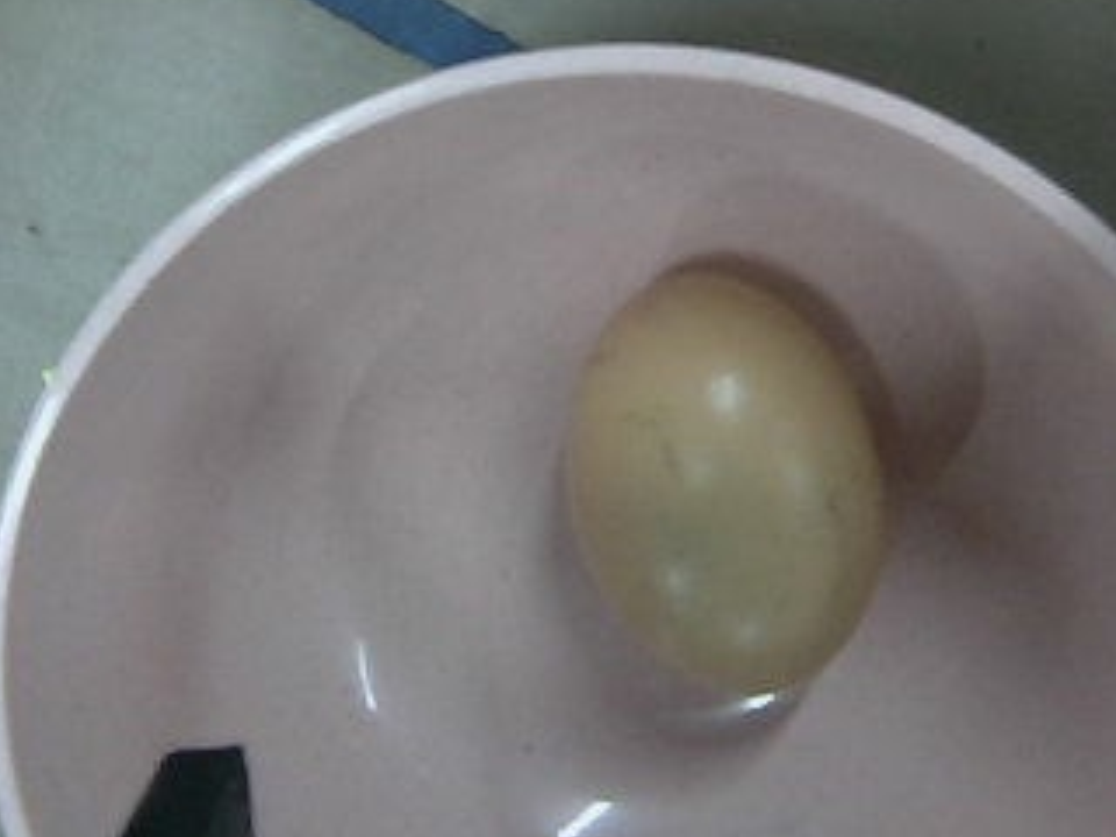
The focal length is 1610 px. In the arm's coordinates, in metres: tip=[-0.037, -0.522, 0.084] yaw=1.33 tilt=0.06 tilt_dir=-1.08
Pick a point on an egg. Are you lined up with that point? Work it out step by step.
Egg: at (727, 493)
Where the gripper would land: (721, 595)
Offset right in the image ≈ 0.001 m
Offset up in the image ≈ 0.014 m
Image right, in the arm's axes = (cos(yaw), sin(yaw)) = (cos(1.33), sin(1.33)) = (0.238, 0.971)
Image up, in the arm's axes = (-sin(yaw), cos(yaw)) = (-0.971, 0.238)
Move = offset right × image right + offset up × image up = 0.001 × (0.238, 0.971) + 0.014 × (-0.971, 0.238) = (-0.013, 0.004) m
New position = tip + move = (-0.037, -0.522) + (-0.013, 0.004) = (-0.050, -0.518) m
Distance to move = √((-0.013)² + 0.004²) = 0.014 m
Lined up (within 0.02 m)? 0.014 < 0.02, so yes
